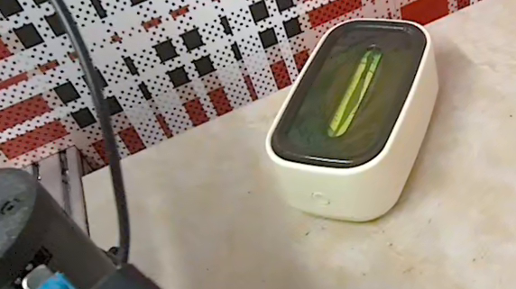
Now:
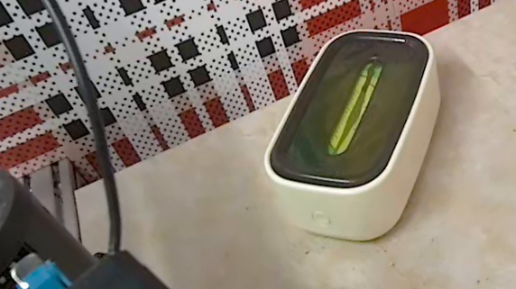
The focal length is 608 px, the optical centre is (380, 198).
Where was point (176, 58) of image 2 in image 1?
[181, 48]
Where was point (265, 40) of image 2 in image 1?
[268, 31]
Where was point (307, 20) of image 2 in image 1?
[309, 11]
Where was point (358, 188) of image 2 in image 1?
[356, 169]
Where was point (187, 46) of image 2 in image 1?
[191, 36]
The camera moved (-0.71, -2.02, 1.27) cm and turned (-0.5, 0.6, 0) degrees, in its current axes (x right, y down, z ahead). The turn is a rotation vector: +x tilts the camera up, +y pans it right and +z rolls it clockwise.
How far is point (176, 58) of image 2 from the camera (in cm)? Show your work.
Match in image 1: (181, 48)
Lens distortion: small, but non-square pixels can throw off triangulation
Depth by eye ≈ 65.5 cm
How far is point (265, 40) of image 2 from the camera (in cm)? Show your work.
Match in image 1: (268, 31)
Lens distortion: small, but non-square pixels can throw off triangulation
Depth by eye ≈ 69.0 cm
